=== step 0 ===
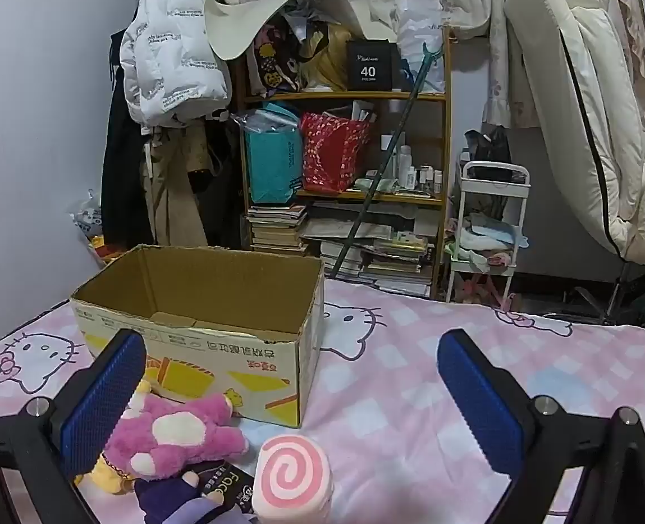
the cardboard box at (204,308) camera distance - 43.6 cm
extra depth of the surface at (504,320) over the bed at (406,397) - 13.0 cm
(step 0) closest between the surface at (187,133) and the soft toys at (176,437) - the soft toys at (176,437)
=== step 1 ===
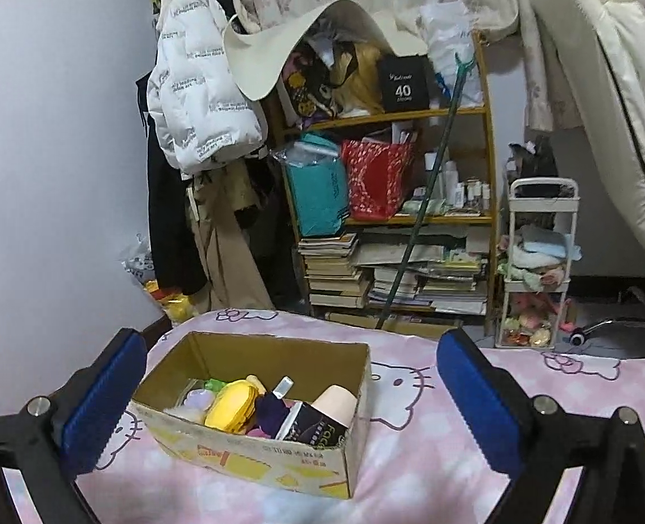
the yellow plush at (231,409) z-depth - 35.5 cm
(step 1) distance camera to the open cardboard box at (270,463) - 29.6 cm
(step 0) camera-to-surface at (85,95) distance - 99.3 cm
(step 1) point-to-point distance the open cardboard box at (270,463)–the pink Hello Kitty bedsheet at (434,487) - 17.7 cm
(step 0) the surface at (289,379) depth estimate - 28.0 cm
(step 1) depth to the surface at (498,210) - 95.1 cm
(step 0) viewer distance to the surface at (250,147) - 106.3 cm
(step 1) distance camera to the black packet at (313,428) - 29.2 cm
